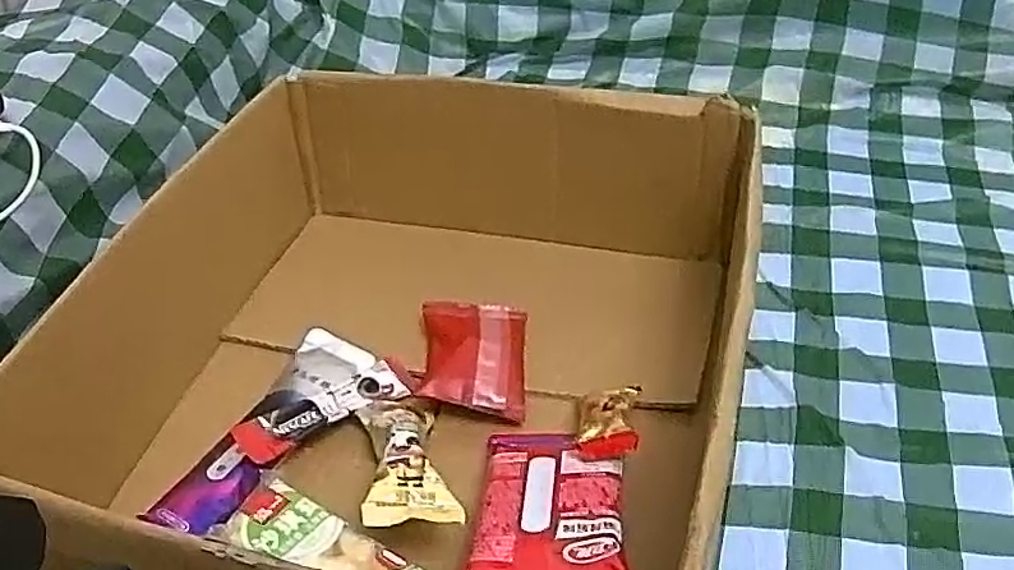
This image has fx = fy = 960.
The span of the red wafer pack seen at (470, 340) from edge to edge is 4.9 cm.
